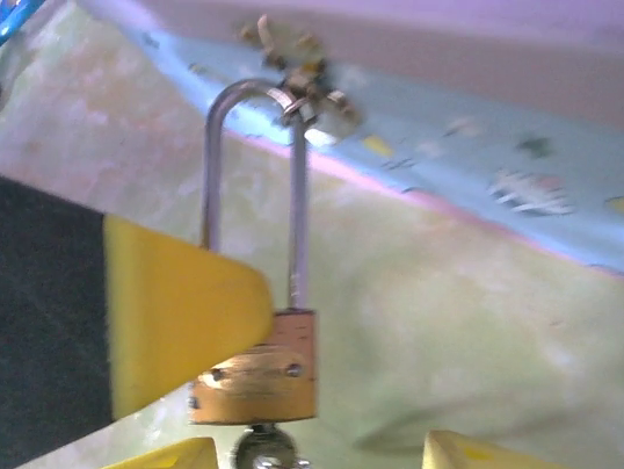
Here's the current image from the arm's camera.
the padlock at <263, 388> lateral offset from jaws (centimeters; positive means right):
-1.2
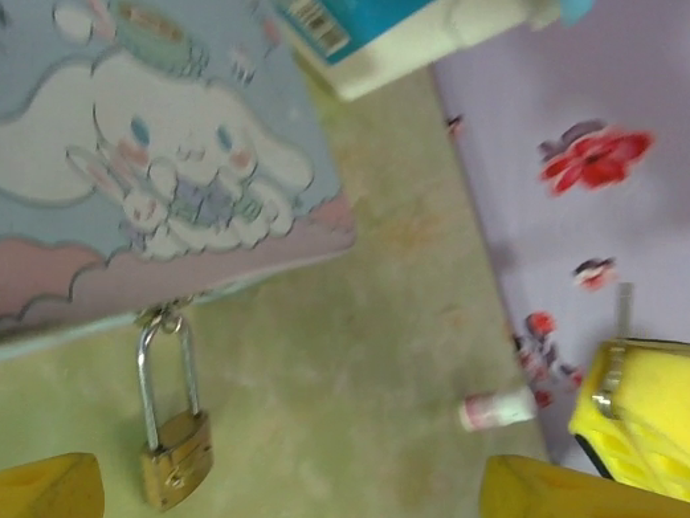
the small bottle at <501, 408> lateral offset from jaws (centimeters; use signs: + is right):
16.5
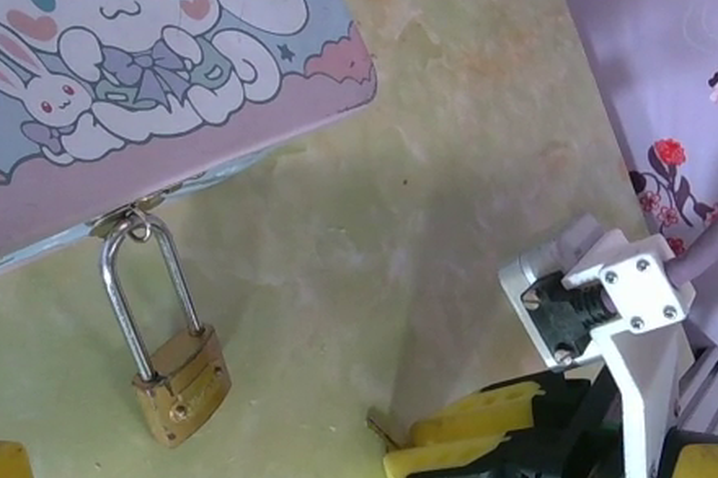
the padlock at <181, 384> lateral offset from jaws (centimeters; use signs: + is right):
-5.0
